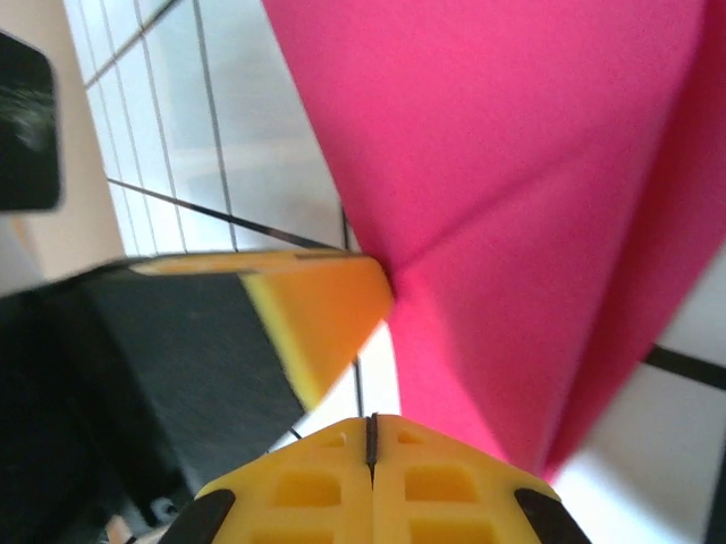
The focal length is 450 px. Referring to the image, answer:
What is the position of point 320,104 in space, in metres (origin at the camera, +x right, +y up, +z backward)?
(-0.012, 0.050, -0.129)

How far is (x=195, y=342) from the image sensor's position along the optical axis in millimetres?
97

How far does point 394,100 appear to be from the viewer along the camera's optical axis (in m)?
0.105

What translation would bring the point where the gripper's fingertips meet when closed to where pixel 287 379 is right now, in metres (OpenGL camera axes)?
(-0.019, 0.012, -0.007)

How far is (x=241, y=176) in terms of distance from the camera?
192mm

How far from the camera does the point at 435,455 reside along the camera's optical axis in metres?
0.073

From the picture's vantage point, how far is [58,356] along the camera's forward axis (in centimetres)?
9.9

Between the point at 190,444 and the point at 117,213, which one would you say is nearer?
the point at 190,444

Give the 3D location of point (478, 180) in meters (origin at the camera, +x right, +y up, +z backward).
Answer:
(0.024, 0.020, -0.091)

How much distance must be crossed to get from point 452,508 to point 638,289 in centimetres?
4.5

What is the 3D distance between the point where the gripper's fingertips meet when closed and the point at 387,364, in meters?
0.045

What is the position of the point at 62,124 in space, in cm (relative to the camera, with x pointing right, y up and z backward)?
(-34.8, 17.8, -51.6)

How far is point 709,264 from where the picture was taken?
62mm

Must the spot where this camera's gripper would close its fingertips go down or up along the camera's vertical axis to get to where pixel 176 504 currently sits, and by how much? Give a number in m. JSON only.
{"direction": "down", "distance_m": 0.021}

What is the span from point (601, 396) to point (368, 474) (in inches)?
1.78

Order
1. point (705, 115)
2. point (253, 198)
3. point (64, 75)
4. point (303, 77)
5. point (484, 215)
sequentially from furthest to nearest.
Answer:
point (64, 75)
point (253, 198)
point (303, 77)
point (484, 215)
point (705, 115)

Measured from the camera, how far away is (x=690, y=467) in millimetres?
71

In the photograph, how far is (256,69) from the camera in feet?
0.517

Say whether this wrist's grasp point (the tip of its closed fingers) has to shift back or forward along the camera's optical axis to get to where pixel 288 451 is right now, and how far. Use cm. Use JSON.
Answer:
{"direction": "back", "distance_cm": 1.8}

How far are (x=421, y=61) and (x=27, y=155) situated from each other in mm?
104

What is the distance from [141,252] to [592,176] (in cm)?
46.4

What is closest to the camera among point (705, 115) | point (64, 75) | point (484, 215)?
point (705, 115)

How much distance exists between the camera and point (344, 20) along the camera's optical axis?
4.41 inches

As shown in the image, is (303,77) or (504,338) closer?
(504,338)

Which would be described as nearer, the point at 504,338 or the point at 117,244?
the point at 504,338

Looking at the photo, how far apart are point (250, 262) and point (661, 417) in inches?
3.70
